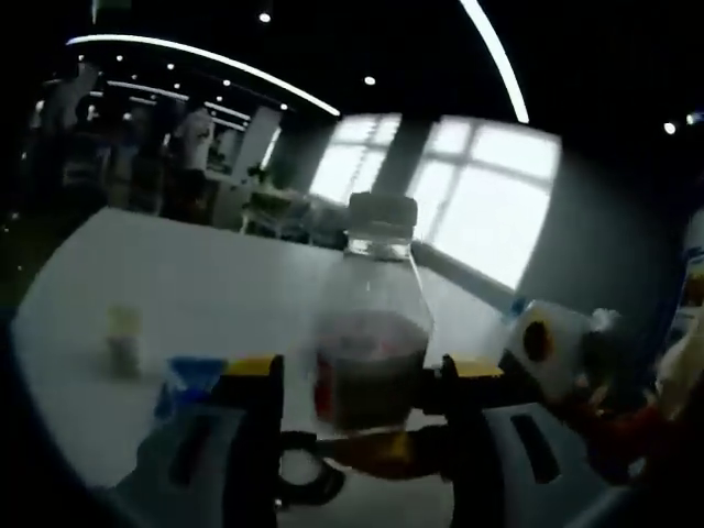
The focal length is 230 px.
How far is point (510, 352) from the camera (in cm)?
13.1
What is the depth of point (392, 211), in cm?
9.2
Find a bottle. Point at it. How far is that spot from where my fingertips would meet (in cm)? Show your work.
Where the fingertips would meet: at (356, 347), depth ≈ 12.4 cm
Bottle: at (372, 330), depth ≈ 8.4 cm
Forward = object depth - fingertip depth = 8.4 - 12.4 = -4.0 cm
Right of the fingertips ≈ 0.7 cm
Down from the fingertips ≈ -2.3 cm
Total distance = √(forward² + right² + down²) = √((-4.0)² + 0.7² + (-2.3)²) = 4.7 cm
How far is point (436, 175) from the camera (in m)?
2.636
